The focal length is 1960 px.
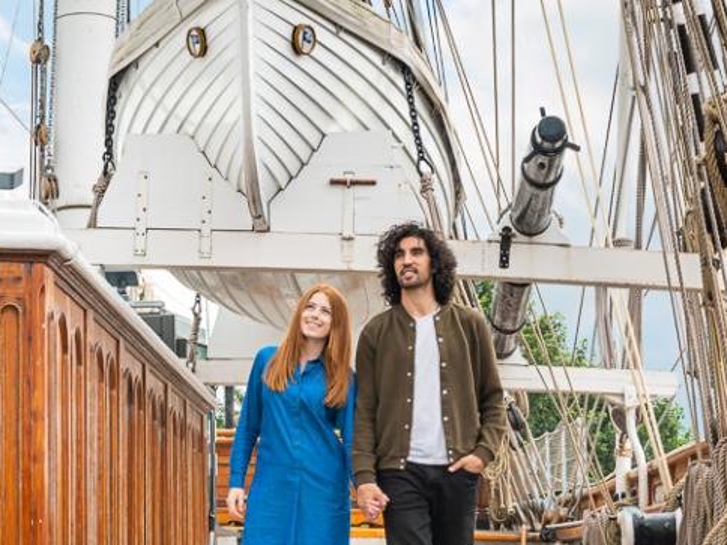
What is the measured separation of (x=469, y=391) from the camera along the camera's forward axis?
484cm

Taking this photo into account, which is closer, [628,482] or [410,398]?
[410,398]

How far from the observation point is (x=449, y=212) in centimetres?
1268

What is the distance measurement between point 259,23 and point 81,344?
17.6 feet

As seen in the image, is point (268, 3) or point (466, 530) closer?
point (466, 530)

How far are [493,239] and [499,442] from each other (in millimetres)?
5147

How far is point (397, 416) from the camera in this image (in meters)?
4.81

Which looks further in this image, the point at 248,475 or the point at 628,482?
the point at 628,482

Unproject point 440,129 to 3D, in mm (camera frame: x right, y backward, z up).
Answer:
(500, -12622, 918)

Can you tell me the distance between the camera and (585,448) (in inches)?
472

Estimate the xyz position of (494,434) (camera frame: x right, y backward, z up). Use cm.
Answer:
(33, -490, -41)

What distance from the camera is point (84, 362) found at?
20.5 ft

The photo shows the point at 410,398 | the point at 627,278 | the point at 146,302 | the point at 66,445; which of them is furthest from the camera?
the point at 146,302

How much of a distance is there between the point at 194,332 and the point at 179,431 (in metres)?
5.81

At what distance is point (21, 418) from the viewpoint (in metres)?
5.53

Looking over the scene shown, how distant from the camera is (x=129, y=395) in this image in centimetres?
728

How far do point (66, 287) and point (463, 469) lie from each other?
1652 mm

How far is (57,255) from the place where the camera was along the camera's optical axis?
570 centimetres

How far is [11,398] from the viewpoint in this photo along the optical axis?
553 centimetres

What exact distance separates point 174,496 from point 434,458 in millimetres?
3918

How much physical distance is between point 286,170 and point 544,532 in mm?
3223

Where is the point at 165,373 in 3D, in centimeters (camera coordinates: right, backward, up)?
(-81, -819, -42)

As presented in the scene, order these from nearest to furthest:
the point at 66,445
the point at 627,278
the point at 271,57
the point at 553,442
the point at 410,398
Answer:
1. the point at 410,398
2. the point at 66,445
3. the point at 627,278
4. the point at 271,57
5. the point at 553,442
